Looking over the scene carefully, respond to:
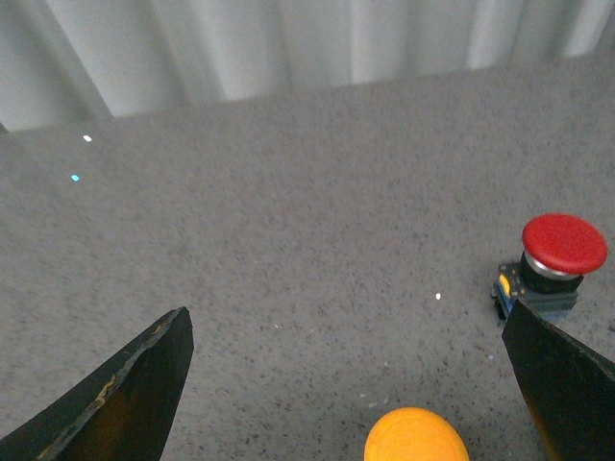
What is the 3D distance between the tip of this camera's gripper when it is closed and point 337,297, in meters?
0.176

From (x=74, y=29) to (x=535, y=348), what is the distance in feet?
1.671

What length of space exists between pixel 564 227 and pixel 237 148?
1.028 ft

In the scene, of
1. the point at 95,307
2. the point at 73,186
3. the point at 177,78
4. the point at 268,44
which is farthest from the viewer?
the point at 177,78

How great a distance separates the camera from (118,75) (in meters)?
0.459

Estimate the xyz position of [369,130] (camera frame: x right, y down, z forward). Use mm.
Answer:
(66, -112, 406)

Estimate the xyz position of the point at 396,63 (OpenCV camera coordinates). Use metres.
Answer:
(0.109, -0.211, 0.468)

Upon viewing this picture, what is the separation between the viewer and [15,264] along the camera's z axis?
340mm

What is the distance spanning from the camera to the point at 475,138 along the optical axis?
1.228ft

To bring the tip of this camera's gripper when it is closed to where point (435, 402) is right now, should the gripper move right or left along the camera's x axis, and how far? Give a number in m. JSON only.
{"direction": "right", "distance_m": 0.066}

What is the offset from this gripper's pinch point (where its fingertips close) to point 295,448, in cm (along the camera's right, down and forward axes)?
(-1.6, 9.8, 11.3)

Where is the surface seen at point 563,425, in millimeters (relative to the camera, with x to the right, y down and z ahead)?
(54, 40, 80)

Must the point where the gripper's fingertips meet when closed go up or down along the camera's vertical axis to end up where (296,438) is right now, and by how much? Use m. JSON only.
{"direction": "down", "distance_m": 0.094}

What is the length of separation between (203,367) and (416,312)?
0.147 meters

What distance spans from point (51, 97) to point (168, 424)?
0.555 meters

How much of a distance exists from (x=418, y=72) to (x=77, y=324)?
1.514ft

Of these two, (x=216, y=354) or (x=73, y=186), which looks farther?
(x=73, y=186)

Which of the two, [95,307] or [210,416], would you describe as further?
[95,307]

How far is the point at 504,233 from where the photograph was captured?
11.55 inches

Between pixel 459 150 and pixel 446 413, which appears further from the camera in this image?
pixel 459 150

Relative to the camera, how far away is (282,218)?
334 mm

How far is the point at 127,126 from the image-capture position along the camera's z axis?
1.560ft

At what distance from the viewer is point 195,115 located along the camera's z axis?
0.471 m

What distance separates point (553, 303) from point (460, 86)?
0.310 metres

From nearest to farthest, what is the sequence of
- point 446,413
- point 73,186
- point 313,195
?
point 446,413
point 313,195
point 73,186

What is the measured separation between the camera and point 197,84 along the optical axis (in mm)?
497

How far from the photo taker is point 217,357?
256 millimetres
